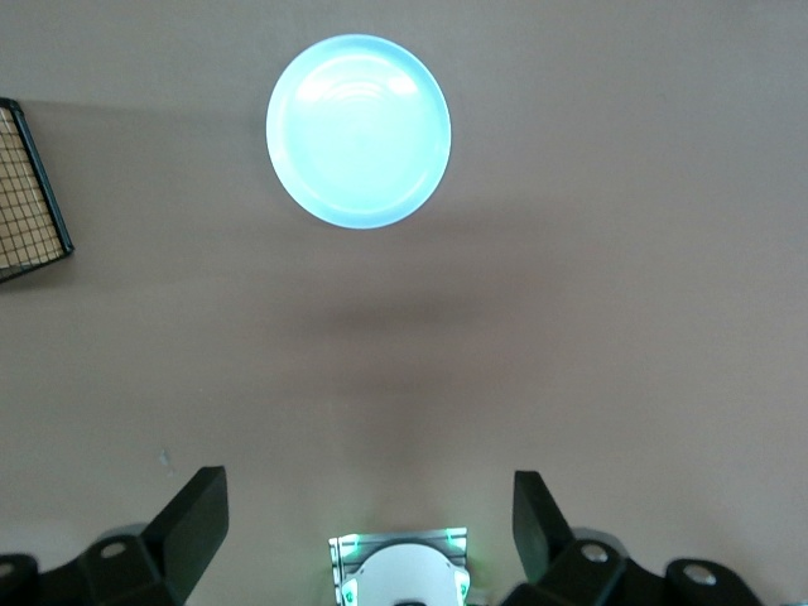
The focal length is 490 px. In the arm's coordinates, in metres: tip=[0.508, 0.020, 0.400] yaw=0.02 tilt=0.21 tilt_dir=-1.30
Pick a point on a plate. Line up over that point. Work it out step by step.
Plate: at (357, 114)
Spot straight below the gripper: (374, 245)
Error right in the picture ≈ -0.011 m
Error up in the picture ≈ 0.138 m
Picture right, in the arm's axes = (cos(yaw), sin(yaw)) = (cos(0.02), sin(0.02)) = (1.000, 0.020)
Picture up, in the arm's axes = (-sin(yaw), cos(yaw)) = (-0.020, 1.000)
Move = error right × picture right + error up × picture up = -0.011 × (1.000, 0.020) + 0.138 × (-0.020, 1.000) = (-0.014, 0.138) m
Goal = tip + move = (0.508, 0.020) + (-0.014, 0.138) = (0.494, 0.158) m
Distance to move = √((-0.014)² + 0.138²) = 0.139 m
Lined up before moving (within 0.02 m)? 0.139 ≥ 0.02, so no
